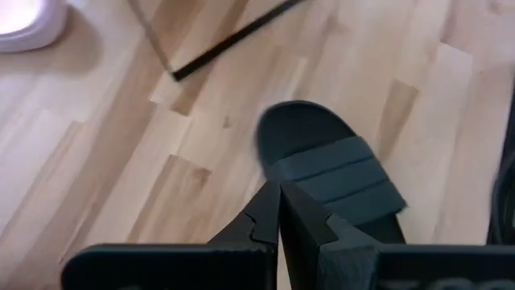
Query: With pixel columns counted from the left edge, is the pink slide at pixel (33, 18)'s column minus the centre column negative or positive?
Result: negative
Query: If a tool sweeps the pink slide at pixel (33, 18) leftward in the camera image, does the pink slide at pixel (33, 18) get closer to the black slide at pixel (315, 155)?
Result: no
